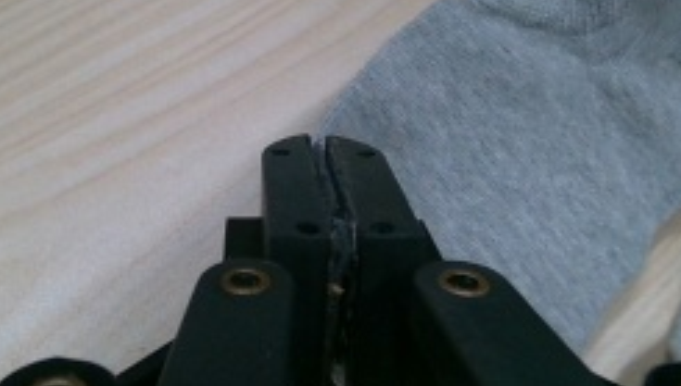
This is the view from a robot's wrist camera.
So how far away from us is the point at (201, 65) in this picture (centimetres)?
Roughly 17 centimetres from the viewpoint.
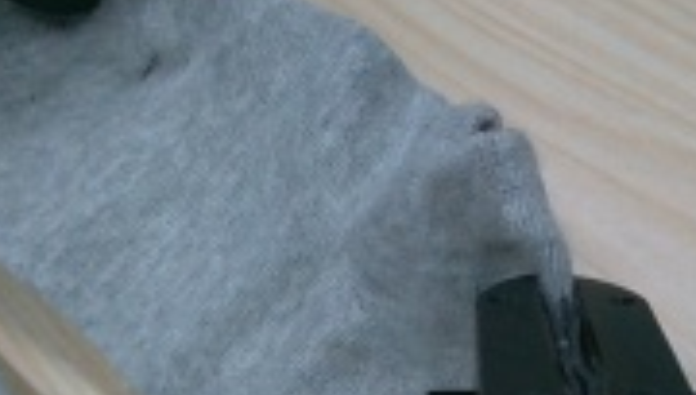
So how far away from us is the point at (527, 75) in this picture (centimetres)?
Roughly 20 centimetres from the viewpoint.
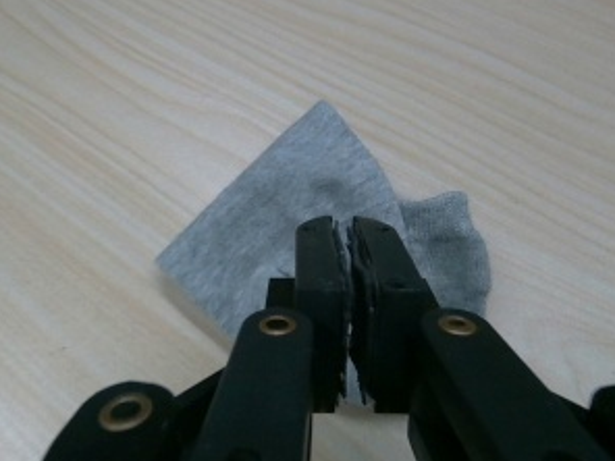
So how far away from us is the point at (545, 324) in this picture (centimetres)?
Roughly 15 centimetres from the viewpoint.
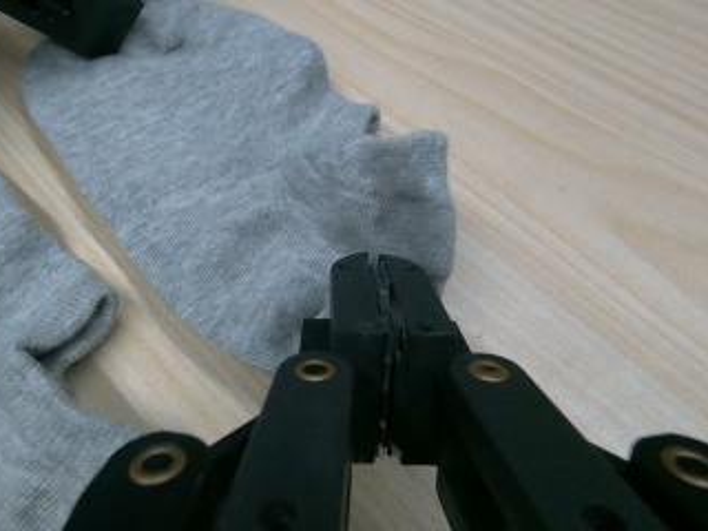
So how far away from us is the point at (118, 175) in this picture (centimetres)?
Roughly 12 centimetres from the viewpoint.
